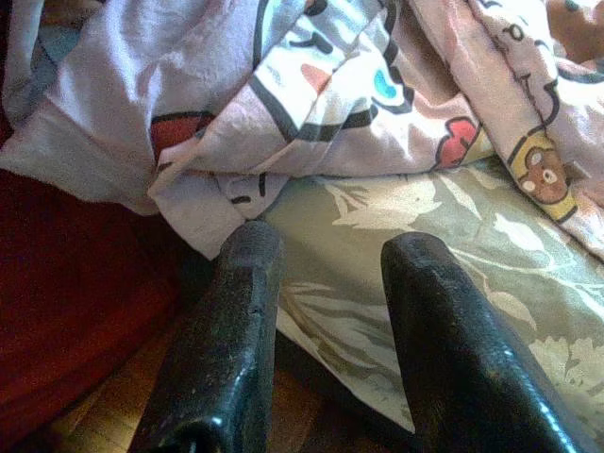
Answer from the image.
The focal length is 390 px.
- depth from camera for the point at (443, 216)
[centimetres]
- 29.7 cm
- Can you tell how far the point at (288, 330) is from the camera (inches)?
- 16.2 in
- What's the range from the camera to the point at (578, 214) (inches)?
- 12.2 in
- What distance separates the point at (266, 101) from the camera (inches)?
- 8.6 in
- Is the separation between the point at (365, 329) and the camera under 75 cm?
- yes
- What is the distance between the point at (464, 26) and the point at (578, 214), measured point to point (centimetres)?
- 17.9 cm
